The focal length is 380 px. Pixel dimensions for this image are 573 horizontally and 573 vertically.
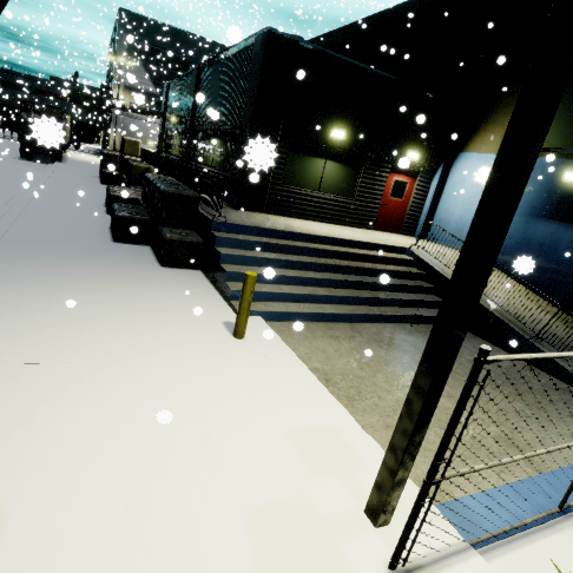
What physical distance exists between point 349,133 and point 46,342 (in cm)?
1129

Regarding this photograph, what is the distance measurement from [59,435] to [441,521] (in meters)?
3.80

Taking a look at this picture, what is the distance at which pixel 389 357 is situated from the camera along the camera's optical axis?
7.45m

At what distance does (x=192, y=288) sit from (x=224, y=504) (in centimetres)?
559

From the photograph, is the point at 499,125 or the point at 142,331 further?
the point at 499,125

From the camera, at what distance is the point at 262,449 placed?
159 inches

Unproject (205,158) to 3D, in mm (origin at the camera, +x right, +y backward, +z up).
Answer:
(-3535, -16301, 5555)

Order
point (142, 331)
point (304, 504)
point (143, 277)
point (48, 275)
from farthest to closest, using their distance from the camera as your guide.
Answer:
point (143, 277)
point (48, 275)
point (142, 331)
point (304, 504)

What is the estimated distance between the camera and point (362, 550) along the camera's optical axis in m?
3.19

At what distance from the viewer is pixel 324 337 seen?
7.66 meters

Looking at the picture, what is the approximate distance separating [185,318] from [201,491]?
374 cm

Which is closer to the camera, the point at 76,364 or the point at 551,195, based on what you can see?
the point at 76,364

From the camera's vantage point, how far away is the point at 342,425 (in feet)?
15.8

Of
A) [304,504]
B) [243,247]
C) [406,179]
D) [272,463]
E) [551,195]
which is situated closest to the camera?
[304,504]

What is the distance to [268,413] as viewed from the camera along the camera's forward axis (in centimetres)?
467

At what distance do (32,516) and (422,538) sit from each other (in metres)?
3.28

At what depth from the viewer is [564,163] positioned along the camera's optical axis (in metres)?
11.8

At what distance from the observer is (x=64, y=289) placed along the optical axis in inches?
265

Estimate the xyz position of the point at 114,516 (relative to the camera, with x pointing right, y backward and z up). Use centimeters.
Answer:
(-137, -292, -184)

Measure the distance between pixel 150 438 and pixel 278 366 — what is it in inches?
96.1

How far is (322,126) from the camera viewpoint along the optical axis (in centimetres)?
1241

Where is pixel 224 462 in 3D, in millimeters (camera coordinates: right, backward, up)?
(-624, -3727, -1764)

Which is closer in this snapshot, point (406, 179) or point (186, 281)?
point (186, 281)
